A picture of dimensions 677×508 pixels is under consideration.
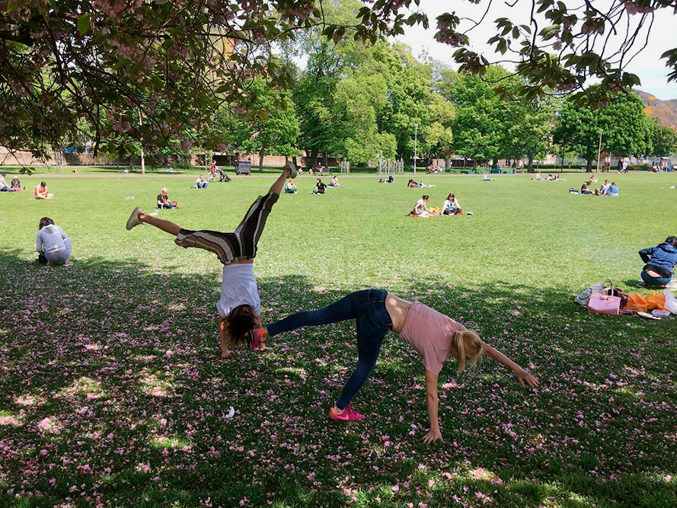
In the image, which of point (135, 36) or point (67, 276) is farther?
point (67, 276)

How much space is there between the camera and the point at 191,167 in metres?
76.1

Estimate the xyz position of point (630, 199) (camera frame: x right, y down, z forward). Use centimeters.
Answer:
(1926, -357, 3246)

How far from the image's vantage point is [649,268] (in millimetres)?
11298

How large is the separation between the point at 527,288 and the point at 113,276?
32.3ft

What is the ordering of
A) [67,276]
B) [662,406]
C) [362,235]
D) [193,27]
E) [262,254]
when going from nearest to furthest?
[662,406] → [193,27] → [67,276] → [262,254] → [362,235]

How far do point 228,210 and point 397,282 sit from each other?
15364 mm

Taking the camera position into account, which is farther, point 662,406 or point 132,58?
point 132,58

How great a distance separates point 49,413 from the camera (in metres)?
5.55

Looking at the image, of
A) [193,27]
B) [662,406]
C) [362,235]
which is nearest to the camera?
[662,406]

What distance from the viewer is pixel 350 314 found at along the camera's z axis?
17.1ft

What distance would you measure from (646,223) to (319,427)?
21246 millimetres

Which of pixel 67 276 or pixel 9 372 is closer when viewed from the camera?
pixel 9 372

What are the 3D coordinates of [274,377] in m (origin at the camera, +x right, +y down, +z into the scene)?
(-0.85, 1.65, 6.61)

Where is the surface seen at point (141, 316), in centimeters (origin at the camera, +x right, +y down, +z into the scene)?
(-364, 115, 916)

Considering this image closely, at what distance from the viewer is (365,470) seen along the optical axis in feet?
15.2

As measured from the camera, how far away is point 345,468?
183 inches

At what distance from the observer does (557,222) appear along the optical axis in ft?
73.6

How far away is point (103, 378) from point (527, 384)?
5.25 metres

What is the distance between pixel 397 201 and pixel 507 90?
2452 cm

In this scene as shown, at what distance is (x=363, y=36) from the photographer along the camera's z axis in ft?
26.2

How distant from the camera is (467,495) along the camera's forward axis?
13.9 ft

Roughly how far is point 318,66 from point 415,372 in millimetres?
64718
